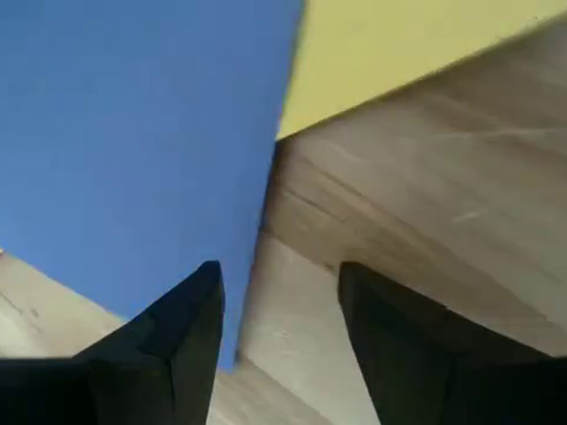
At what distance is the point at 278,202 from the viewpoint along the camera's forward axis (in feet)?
0.354

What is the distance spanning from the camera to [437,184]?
89 millimetres

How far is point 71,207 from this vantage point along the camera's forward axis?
140 millimetres

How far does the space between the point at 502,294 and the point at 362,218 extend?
1.42 inches

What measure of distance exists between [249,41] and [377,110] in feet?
0.121

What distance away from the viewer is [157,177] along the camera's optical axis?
121 millimetres

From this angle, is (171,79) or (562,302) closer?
(562,302)

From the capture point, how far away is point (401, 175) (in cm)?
9.2

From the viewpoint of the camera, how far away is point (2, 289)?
0.175 metres

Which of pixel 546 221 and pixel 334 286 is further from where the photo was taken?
pixel 334 286

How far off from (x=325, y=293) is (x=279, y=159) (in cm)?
3.9

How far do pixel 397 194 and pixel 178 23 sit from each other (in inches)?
2.95

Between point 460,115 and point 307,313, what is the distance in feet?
0.214

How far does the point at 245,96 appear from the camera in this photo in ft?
0.336

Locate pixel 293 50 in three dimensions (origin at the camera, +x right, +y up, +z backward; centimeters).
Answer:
(0.2, 4.0, -9.4)

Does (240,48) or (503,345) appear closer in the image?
(503,345)

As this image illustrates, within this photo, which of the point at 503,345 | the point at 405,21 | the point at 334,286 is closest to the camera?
the point at 503,345

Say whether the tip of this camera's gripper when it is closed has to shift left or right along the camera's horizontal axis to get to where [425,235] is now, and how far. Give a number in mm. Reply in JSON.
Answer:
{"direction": "right", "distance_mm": 32}

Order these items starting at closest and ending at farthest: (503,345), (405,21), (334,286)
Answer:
(503,345) < (405,21) < (334,286)

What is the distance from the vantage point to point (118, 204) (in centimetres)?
13.0

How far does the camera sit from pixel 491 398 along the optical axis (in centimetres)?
5.3

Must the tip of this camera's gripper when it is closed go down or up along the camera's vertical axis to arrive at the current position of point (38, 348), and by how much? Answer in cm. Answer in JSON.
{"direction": "down", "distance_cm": 4.7}

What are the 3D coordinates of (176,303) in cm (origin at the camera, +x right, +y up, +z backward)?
(-2.1, -1.8, -7.4)

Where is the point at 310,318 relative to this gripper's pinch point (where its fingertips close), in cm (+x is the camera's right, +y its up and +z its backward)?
(0.6, -1.2, -0.3)

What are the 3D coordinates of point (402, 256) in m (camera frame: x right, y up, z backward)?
(0.030, -0.011, -0.099)

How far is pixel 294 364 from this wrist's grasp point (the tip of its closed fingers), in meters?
0.030

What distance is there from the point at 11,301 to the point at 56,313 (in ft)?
0.111
